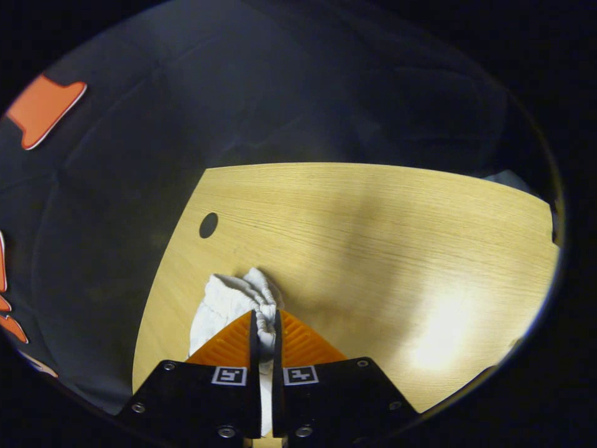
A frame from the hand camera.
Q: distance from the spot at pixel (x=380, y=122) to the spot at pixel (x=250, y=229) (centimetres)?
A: 51.9 cm
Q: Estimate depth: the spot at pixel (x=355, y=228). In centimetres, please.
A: 20.4 cm
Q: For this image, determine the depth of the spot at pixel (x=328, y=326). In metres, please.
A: 0.165 m
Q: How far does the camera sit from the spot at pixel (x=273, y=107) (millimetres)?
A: 456 mm
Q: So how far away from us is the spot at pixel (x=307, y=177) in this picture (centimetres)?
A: 27.2 cm
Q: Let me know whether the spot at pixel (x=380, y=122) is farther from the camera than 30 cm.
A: yes
